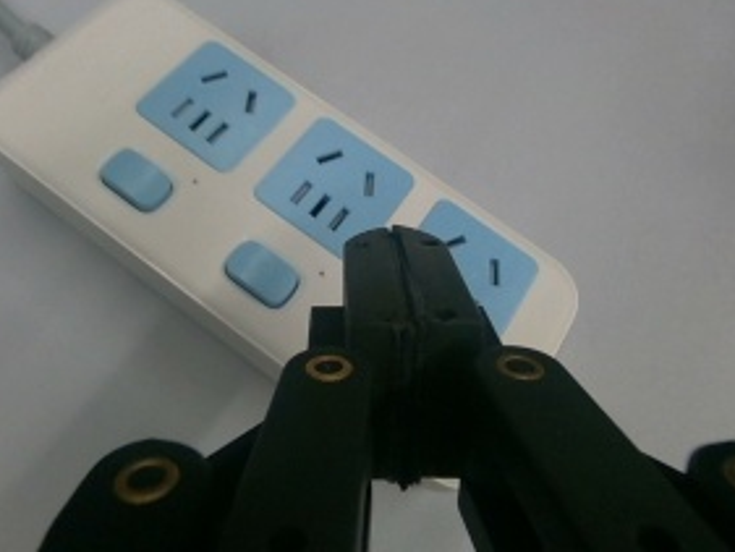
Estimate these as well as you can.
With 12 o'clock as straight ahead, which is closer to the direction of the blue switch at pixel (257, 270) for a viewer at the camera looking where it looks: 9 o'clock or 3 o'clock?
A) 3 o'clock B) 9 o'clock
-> B) 9 o'clock
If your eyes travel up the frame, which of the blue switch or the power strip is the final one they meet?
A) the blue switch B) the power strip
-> B) the power strip
